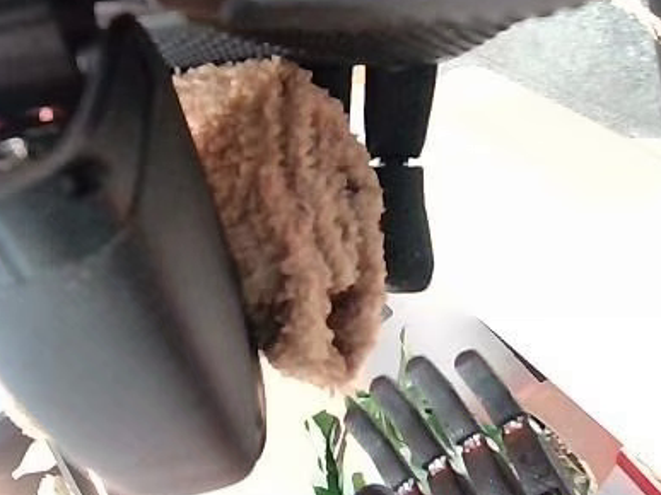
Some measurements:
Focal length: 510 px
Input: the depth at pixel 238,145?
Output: Approx. 8.9 cm
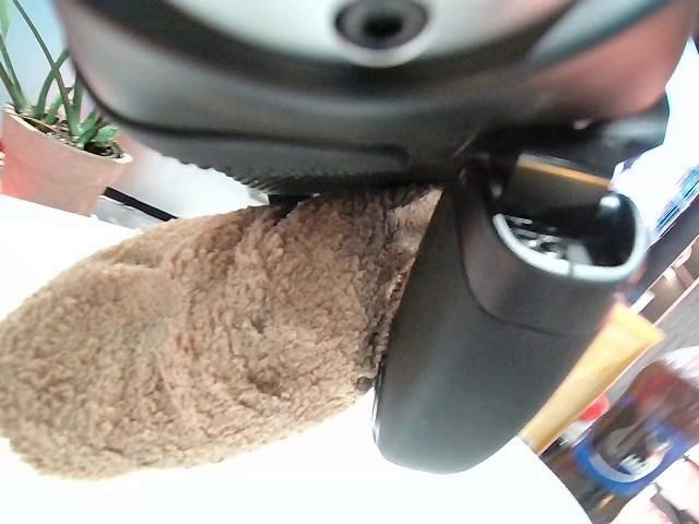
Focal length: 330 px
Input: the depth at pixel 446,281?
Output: Approx. 6.6 cm
